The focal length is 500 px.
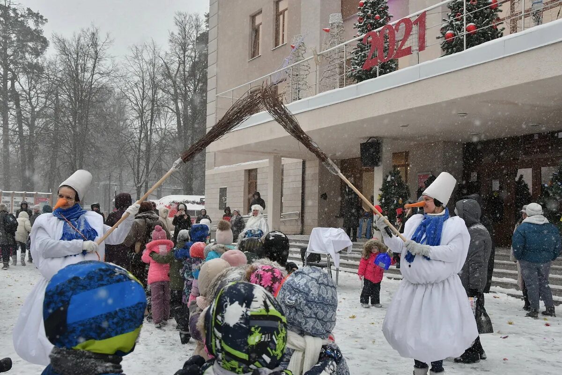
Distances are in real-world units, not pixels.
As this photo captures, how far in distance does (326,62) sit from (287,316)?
1583 centimetres

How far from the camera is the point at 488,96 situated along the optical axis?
9.32m

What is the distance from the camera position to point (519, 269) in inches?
318

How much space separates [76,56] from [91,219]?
28.4 meters

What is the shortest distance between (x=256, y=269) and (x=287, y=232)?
1731 centimetres

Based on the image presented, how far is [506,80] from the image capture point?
859cm

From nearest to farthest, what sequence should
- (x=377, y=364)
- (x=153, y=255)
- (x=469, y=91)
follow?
(x=377, y=364), (x=153, y=255), (x=469, y=91)

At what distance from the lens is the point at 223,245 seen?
548 centimetres

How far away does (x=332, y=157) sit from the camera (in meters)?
19.0

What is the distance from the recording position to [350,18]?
18.7 metres

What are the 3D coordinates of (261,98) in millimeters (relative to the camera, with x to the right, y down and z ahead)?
(-153, -705, 3916)

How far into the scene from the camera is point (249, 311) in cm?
171

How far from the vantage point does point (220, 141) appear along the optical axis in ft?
55.4

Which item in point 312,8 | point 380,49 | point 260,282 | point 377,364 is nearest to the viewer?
point 260,282

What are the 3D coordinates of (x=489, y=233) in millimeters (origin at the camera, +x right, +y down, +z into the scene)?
(2612, 572, 6207)

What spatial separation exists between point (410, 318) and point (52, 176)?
3179 cm

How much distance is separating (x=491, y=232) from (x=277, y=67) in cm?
1581

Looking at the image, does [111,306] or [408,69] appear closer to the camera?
[111,306]

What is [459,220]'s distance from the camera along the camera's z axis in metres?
4.09

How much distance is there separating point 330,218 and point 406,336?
15.6m

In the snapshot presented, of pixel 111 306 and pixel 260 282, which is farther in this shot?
pixel 260 282

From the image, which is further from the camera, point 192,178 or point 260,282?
point 192,178

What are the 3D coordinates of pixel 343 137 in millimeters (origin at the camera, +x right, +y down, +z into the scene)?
(1769, -1422, 14133)
